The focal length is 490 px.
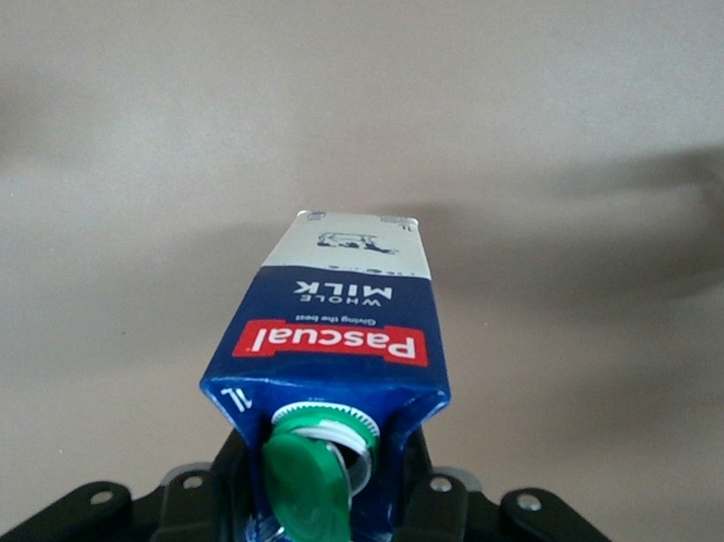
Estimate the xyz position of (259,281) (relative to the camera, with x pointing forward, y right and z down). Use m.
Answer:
(0.178, -0.037, 0.004)

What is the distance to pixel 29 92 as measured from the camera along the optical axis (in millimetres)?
431

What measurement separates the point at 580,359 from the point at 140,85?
48.5 centimetres

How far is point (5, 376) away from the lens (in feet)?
1.604

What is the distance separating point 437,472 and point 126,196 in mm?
420

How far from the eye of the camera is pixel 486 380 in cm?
48.6

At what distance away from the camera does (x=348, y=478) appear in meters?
0.125

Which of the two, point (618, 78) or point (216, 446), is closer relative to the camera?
point (618, 78)

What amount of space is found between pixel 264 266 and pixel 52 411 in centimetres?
44.1

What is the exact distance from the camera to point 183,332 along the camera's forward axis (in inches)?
18.80

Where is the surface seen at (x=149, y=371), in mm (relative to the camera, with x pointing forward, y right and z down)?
(487, -213, 101)

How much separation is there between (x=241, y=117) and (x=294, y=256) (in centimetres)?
27.7

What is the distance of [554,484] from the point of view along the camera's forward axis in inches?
20.13

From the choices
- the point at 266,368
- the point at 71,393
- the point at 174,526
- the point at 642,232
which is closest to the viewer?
the point at 174,526

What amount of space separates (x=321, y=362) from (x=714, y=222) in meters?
0.468

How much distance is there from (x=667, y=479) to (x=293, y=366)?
54.4cm

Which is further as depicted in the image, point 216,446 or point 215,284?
point 216,446

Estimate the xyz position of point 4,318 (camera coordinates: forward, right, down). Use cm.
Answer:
(47.6, -35.3, 4.7)

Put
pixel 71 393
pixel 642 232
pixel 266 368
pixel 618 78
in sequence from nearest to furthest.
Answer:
pixel 266 368
pixel 618 78
pixel 642 232
pixel 71 393

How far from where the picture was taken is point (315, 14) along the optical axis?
416 mm

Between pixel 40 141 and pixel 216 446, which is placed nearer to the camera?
pixel 40 141

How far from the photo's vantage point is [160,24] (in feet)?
1.372

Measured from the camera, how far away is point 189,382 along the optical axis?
0.489 m
